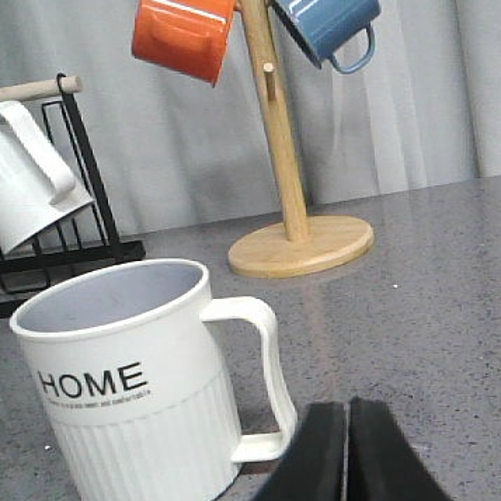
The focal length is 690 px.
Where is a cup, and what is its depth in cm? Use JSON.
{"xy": [139, 388], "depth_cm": 27.4}
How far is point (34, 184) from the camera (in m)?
0.539
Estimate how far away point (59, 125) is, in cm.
63.6
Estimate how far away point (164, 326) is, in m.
0.272
